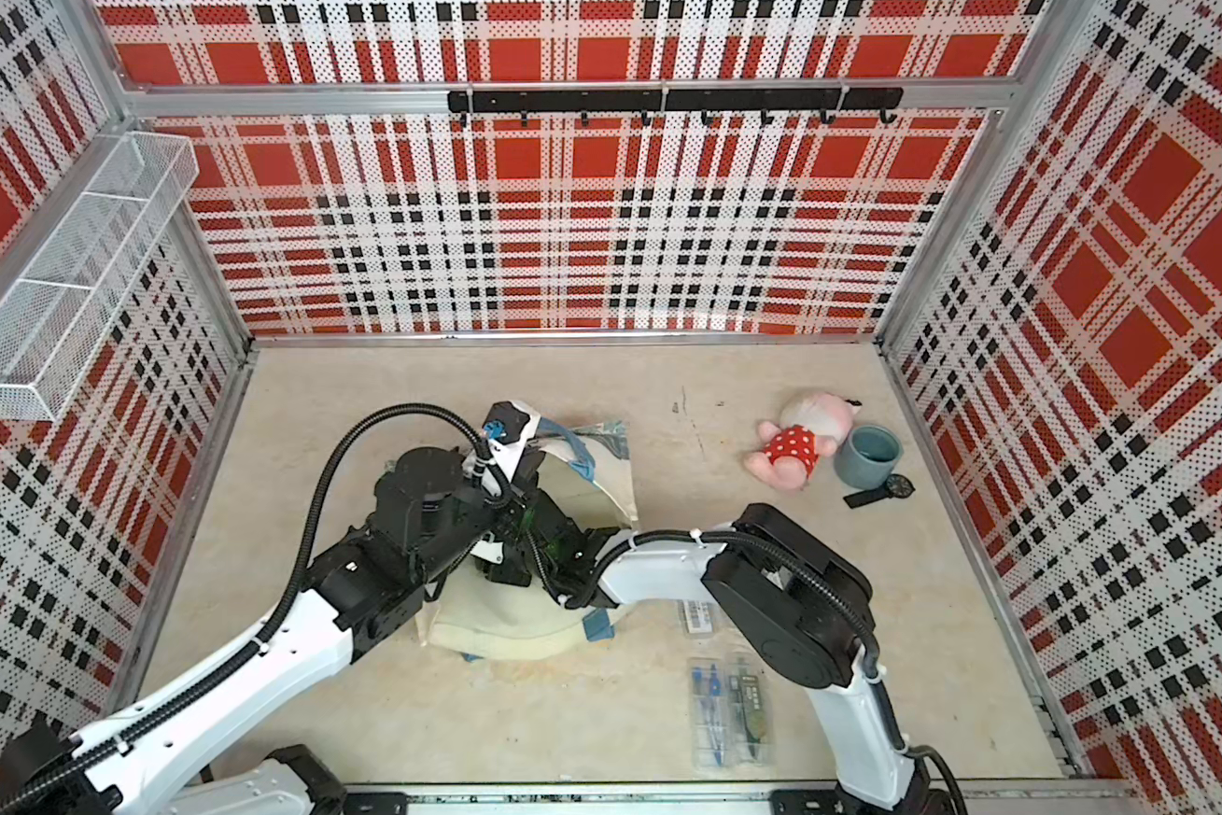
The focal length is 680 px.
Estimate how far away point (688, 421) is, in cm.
111.9
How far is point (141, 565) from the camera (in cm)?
97.5
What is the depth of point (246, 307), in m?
1.22
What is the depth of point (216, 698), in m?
0.46
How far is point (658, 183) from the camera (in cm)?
105.0
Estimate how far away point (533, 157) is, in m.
1.01
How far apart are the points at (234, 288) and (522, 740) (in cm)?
87.0
